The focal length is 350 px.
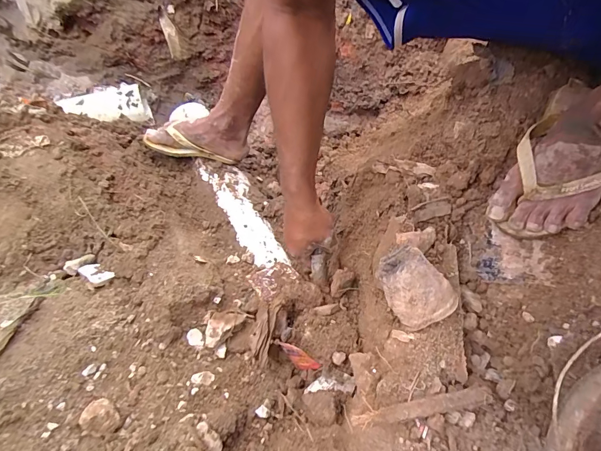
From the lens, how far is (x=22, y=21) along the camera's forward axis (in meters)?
0.84

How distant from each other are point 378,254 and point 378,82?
0.67 m

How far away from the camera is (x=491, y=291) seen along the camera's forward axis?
0.46 meters

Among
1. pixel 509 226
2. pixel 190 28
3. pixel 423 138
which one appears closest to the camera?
pixel 509 226

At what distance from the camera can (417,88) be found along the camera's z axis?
88.8cm

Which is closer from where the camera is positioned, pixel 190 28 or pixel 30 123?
pixel 30 123

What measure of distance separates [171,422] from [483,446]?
34.0 centimetres

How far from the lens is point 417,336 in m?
0.41

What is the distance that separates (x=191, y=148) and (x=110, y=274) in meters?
0.36

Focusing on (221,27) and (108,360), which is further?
(221,27)

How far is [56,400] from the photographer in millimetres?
393

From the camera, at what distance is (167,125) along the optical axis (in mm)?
825

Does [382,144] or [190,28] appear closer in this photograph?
[382,144]

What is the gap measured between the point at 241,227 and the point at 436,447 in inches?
20.05

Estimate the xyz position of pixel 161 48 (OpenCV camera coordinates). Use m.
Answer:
(-0.390, -0.497, 0.987)

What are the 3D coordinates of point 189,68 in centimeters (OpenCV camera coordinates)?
(-32.8, -46.4, 104.1)

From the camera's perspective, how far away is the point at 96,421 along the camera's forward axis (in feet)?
1.25

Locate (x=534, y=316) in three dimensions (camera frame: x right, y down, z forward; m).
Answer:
(0.285, 0.111, 0.429)

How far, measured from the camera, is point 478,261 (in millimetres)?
475

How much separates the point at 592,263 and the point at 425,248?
0.19 metres

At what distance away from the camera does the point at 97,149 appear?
0.71 metres

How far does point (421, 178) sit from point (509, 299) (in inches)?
8.03

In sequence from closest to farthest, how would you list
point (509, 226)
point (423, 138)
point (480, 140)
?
point (509, 226)
point (480, 140)
point (423, 138)
